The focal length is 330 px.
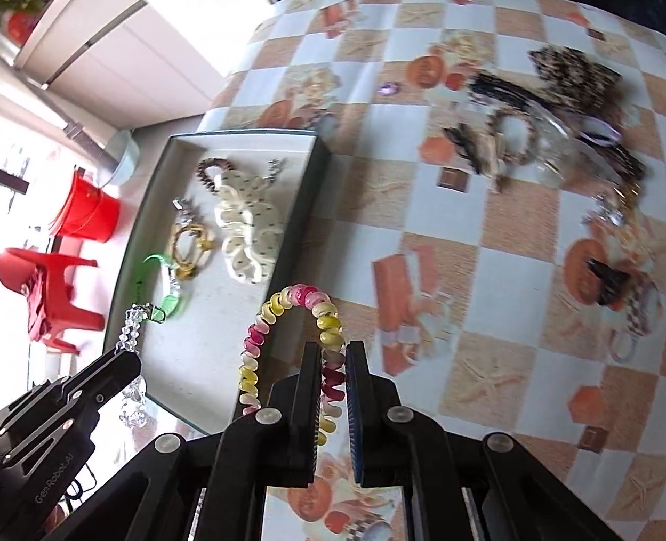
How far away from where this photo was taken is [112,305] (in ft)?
1.076

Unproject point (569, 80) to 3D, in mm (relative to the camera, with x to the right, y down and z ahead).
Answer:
(216, -173, 203)

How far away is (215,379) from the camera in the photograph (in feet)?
0.971

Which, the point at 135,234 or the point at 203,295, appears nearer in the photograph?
the point at 203,295

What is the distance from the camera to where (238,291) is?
30.6cm

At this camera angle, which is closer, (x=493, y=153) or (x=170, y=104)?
(x=493, y=153)

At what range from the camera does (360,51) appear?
12.92 inches

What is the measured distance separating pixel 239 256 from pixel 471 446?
0.260 m

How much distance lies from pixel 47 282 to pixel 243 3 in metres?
1.352

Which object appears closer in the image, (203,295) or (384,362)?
(384,362)

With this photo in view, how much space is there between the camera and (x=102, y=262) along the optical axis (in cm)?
134.6

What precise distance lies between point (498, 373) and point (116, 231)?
165.7 cm

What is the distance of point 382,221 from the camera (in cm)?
27.4

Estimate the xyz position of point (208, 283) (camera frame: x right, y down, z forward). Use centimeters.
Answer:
(-12.7, 1.3, 31.9)

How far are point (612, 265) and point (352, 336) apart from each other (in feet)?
0.751

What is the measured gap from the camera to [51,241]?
52.16 inches

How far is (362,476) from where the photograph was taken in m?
0.066

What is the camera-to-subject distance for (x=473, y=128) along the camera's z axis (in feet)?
0.855

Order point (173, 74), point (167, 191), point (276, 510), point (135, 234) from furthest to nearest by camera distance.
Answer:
point (173, 74) → point (167, 191) → point (135, 234) → point (276, 510)

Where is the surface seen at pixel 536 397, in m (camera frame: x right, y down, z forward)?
(0.153, 0.096, 0.199)

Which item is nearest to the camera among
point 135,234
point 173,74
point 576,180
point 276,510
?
point 576,180

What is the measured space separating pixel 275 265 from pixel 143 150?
1.585 meters

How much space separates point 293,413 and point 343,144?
27.9 cm
